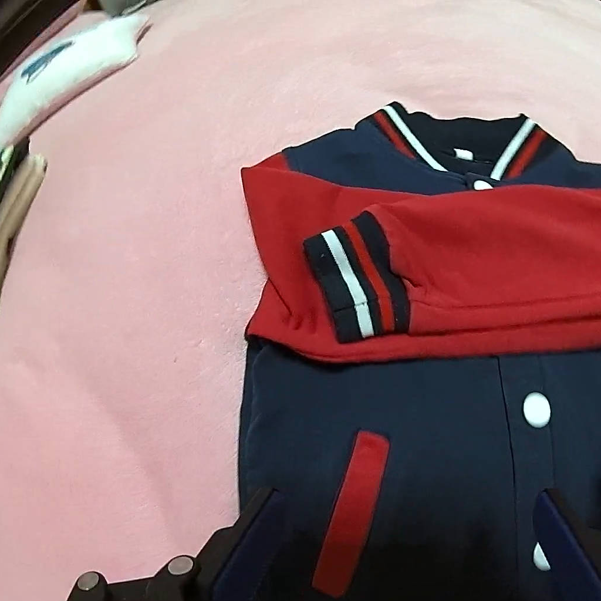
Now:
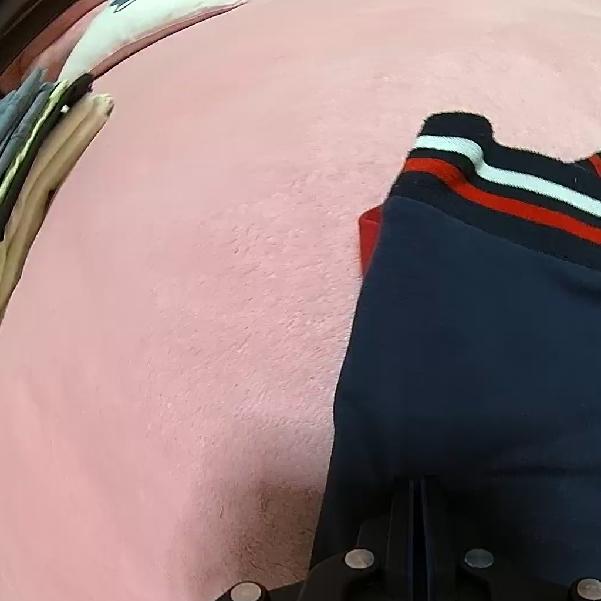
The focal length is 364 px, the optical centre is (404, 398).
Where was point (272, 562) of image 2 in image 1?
hidden
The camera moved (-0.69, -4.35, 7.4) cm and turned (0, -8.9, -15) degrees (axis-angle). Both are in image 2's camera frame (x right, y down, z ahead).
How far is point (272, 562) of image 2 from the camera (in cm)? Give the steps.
In image 1: hidden, so can't triangulate
Depth by eye ~ 13.4 cm
